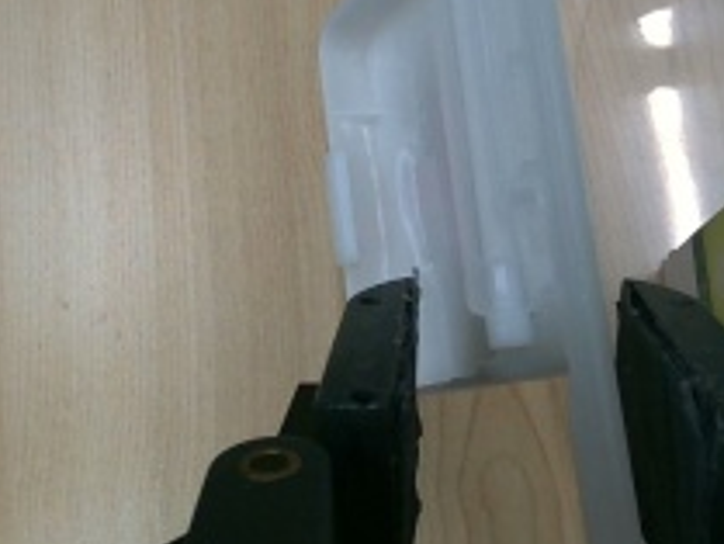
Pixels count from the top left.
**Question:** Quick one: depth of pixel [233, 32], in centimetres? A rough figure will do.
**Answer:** 20

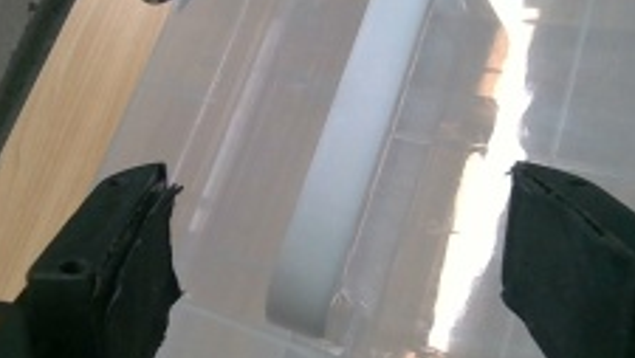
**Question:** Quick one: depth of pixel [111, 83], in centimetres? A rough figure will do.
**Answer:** 46

